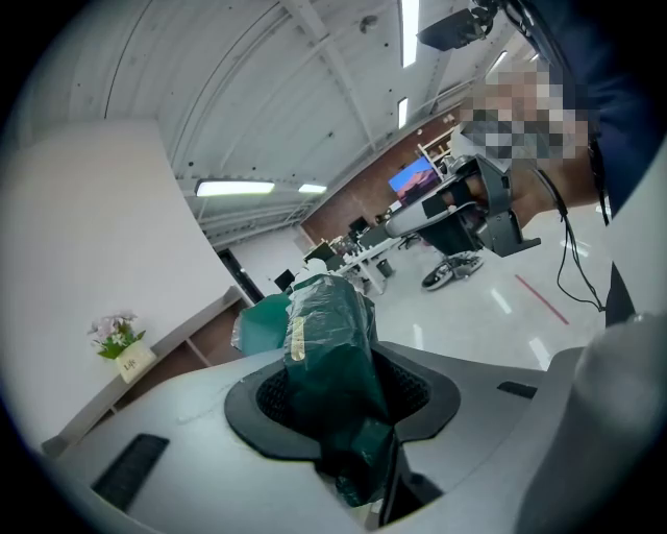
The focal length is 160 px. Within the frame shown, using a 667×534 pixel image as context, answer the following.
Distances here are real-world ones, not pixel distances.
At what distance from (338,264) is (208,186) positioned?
2.174 m

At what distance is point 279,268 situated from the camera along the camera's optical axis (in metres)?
4.444

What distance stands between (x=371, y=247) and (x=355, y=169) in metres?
3.423

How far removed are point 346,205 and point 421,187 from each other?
2530 mm

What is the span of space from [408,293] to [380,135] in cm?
417.7

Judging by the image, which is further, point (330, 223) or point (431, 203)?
point (330, 223)

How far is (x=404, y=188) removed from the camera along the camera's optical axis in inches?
158.71

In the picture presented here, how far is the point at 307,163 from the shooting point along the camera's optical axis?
9.951 feet

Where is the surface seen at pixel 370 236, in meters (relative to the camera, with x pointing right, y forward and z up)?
(0.512, 2.369, 0.455)

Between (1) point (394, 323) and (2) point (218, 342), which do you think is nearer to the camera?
(2) point (218, 342)

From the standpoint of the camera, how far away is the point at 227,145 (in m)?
1.389

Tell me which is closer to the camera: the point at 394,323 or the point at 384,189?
the point at 394,323

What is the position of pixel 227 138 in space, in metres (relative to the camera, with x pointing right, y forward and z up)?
(-1.259, 1.293, 1.470)

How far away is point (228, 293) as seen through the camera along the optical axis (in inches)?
23.01

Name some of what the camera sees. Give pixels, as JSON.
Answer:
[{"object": "pack", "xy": [327, 333]}]

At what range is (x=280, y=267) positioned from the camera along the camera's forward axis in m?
4.493

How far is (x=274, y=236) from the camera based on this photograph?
15.810ft

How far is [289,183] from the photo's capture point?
3.317 metres
